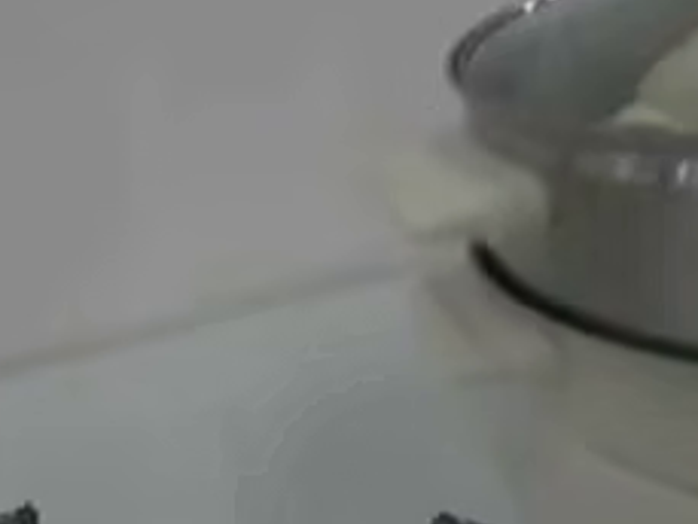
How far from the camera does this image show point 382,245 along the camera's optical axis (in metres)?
0.754

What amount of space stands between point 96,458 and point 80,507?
0.147 ft

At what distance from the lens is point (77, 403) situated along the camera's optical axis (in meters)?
0.619

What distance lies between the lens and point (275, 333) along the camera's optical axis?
26.07 inches

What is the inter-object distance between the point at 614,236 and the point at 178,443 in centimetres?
33.1

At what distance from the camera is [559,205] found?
0.319 meters

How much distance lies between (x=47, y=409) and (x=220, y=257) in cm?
18.2

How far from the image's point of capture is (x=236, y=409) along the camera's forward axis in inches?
23.25

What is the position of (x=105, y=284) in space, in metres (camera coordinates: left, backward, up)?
(0.184, -0.734, -0.017)

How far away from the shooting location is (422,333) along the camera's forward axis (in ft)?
2.078

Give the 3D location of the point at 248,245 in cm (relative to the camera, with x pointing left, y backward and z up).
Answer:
(7.7, -74.0, 1.2)

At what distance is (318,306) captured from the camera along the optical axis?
68.8cm

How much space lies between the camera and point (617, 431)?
13.34 inches

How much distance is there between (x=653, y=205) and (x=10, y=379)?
49.5cm

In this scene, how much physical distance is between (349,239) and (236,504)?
28.3 cm

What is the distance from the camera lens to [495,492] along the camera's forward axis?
19.52 inches

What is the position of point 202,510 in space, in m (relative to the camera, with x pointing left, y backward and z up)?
(0.076, -0.508, -0.128)
